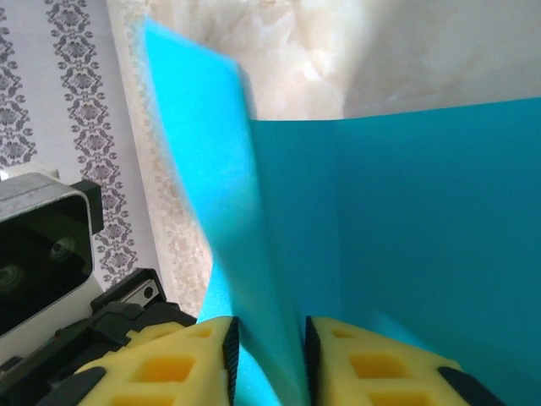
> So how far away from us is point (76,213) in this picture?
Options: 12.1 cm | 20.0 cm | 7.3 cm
12.1 cm
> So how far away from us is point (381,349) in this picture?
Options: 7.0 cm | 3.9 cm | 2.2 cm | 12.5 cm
7.0 cm
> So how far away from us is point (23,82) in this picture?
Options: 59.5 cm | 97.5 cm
59.5 cm
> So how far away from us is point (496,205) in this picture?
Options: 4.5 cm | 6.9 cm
6.9 cm
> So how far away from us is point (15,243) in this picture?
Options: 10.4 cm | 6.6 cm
10.4 cm
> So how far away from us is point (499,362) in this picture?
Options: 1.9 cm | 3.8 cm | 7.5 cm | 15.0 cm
7.5 cm
